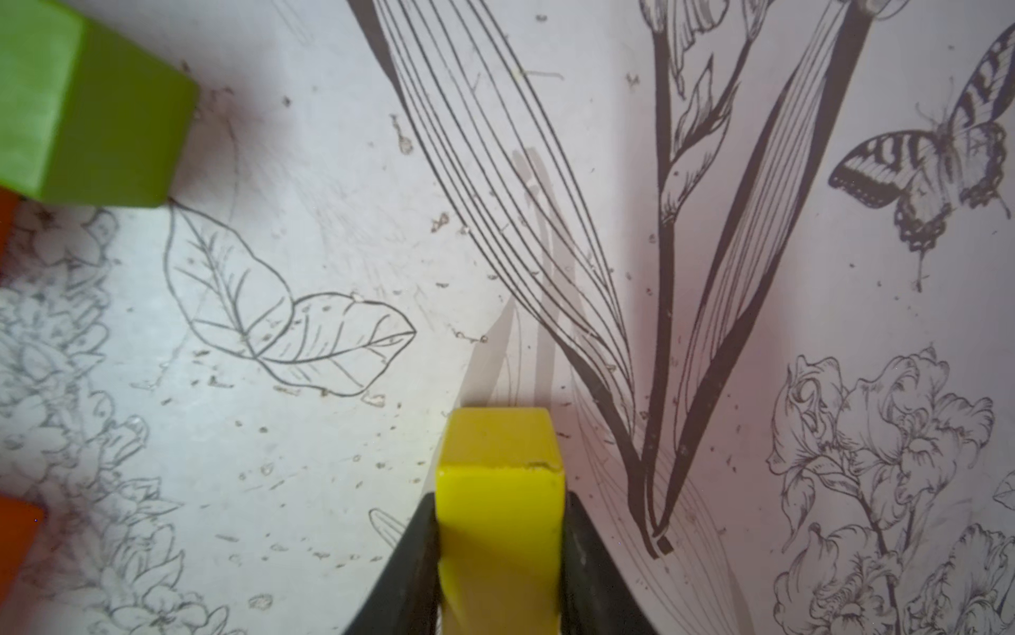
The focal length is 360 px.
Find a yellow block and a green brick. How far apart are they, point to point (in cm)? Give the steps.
Yellow block: at (502, 486), depth ~ 8.2 cm
Green brick: at (97, 104), depth ~ 6.3 cm
Gap in the image plane ~ 10.2 cm
Depth gap = 8.2 - 6.3 = 1.9 cm
Straight-line distance = sqrt(gap in the image plane**2 + depth gap**2) = sqrt(10.2**2 + 1.9**2) = 10.4 cm
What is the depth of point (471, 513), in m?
0.08
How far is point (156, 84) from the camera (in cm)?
7.3
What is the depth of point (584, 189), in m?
0.11
